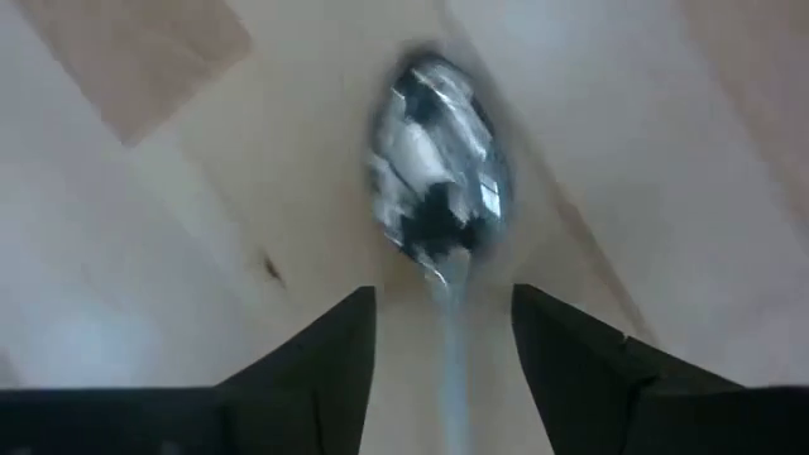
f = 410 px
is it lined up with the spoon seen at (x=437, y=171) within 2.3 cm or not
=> Nope.
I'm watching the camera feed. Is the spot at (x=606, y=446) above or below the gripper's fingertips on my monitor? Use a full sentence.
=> The spot at (x=606, y=446) appears below the gripper's fingertips in the photo.
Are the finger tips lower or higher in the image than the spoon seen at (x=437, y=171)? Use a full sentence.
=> The finger tips are lower in the image.
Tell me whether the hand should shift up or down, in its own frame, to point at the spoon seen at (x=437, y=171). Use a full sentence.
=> In the gripper frame, the vertical direction toward the spoon seen at (x=437, y=171) is up.
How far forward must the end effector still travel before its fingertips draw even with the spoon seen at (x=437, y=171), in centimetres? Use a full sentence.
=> Only counting the approach direction, the spoon seen at (x=437, y=171) is forward of the fingertip plane by 0.6 cm.
